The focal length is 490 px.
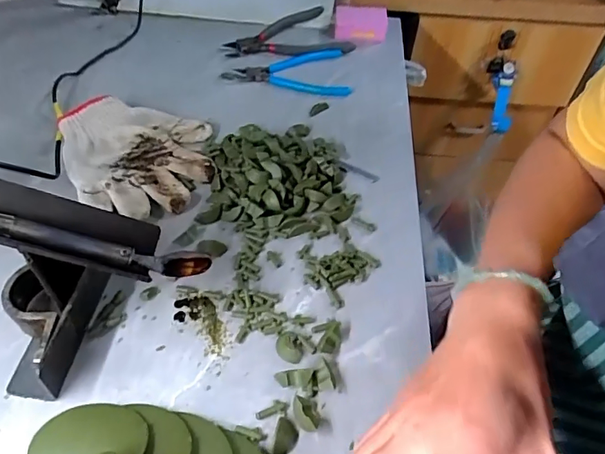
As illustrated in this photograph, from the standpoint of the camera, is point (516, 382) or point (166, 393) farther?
point (166, 393)

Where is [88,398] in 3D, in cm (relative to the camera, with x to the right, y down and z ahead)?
(-15.5, 12.5, 34.7)

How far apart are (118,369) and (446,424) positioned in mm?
241

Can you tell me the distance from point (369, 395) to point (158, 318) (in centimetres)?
17.8

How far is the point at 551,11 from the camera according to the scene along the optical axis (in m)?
0.837

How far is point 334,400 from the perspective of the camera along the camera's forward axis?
1.160ft

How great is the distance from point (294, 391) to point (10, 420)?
0.659ft

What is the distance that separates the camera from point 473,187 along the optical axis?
999 millimetres

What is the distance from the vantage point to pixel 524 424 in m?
0.251

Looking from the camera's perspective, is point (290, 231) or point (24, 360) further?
point (290, 231)

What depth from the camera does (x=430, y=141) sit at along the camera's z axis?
100.7cm

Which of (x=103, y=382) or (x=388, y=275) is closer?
(x=103, y=382)

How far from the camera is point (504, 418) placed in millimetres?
247

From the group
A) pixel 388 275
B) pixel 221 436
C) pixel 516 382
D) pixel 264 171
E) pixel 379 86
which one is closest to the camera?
pixel 516 382

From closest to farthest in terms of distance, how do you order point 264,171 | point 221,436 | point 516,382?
point 516,382 < point 221,436 < point 264,171

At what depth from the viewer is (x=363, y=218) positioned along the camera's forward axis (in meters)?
0.473

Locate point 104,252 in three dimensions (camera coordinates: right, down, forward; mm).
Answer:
(-142, 18, 343)

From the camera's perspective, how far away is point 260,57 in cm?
66.9

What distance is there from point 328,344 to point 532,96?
28.35 inches

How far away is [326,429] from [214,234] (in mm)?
204

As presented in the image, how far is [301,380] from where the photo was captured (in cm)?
35.4

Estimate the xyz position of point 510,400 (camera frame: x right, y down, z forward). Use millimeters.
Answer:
(107, 89, 253)

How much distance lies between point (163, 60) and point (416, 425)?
565 millimetres
